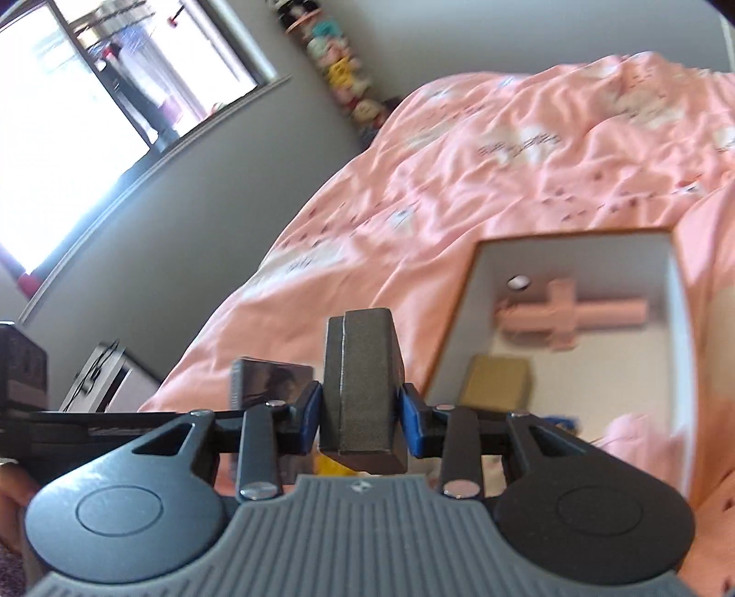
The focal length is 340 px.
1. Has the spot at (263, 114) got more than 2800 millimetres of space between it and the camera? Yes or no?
No
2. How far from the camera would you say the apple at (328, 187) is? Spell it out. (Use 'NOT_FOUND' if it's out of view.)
NOT_FOUND
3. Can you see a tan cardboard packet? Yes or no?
Yes
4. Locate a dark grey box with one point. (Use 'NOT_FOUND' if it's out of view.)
(361, 386)
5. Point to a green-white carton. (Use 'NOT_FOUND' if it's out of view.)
NOT_FOUND
